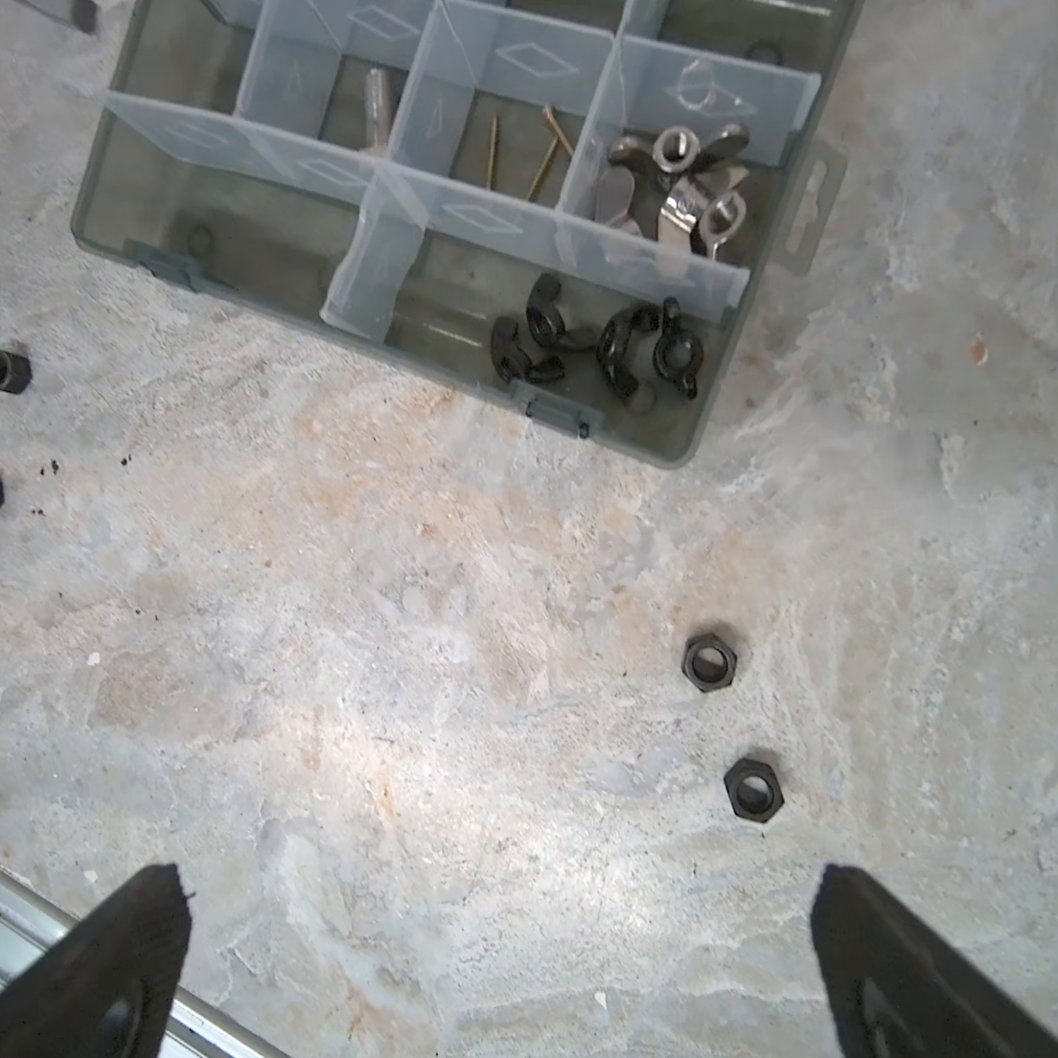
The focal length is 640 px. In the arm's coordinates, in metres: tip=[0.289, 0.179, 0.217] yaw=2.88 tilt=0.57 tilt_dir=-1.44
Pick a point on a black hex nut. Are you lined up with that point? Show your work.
Black hex nut: pixel (753, 789)
Where the gripper would land: (596, 681)
Offset right in the image ≈ 0.066 m
Offset up in the image ≈ -0.040 m
Image right, in the arm's axes = (cos(yaw), sin(yaw)) = (cos(2.88), sin(2.88)) = (-0.966, 0.259)
Image up, in the arm's axes = (-sin(yaw), cos(yaw)) = (-0.259, -0.966)
Move = offset right * image right + offset up * image up = 0.066 * (-0.966, 0.259) + (-0.040) * (-0.259, -0.966) = (-0.053, 0.056) m
Target = tip + move = (0.289, 0.179) + (-0.053, 0.056) = (0.236, 0.235) m
Length of the move = sqrt((-0.053)^2 + 0.056^2) = 0.077 m
Lined up (within 0.02 m)? 0.077 >= 0.02, so no
